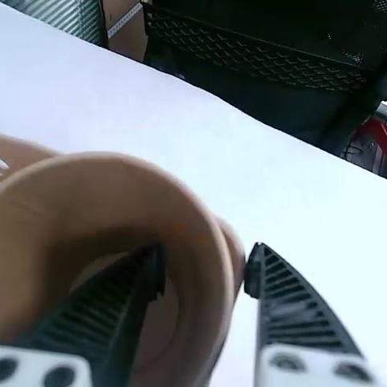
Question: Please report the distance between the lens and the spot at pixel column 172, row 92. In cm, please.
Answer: About 35.2 cm.

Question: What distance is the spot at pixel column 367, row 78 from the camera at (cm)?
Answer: About 56.7 cm.

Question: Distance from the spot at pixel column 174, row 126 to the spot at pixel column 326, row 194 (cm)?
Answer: About 15.0 cm.

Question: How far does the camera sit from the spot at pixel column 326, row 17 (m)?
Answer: About 0.516 m.

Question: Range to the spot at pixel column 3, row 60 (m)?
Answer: About 0.334 m.

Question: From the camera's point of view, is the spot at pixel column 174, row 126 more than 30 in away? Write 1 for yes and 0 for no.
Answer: 0

